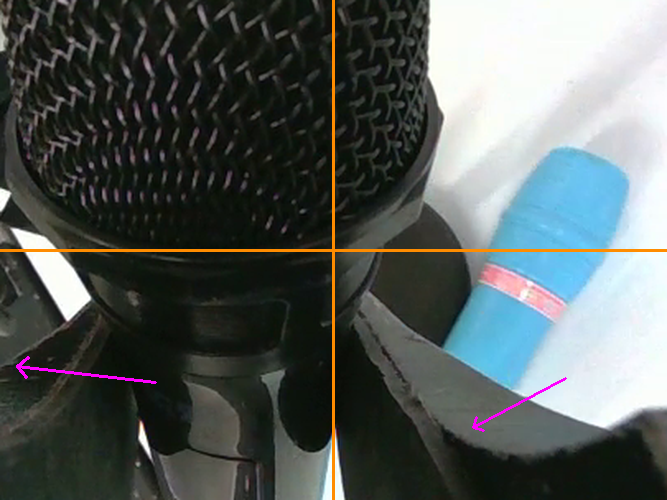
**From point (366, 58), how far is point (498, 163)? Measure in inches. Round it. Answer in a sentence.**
My estimate is 12 inches.

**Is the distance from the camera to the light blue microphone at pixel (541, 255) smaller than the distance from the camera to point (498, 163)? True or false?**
true

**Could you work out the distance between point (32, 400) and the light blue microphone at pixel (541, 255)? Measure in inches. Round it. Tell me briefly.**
Best guess: 10 inches.

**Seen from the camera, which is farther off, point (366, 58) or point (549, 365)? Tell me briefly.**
Point (549, 365).

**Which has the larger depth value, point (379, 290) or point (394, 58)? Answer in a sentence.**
Point (379, 290) is farther.

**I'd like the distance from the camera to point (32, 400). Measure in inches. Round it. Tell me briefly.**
Around 3 inches.

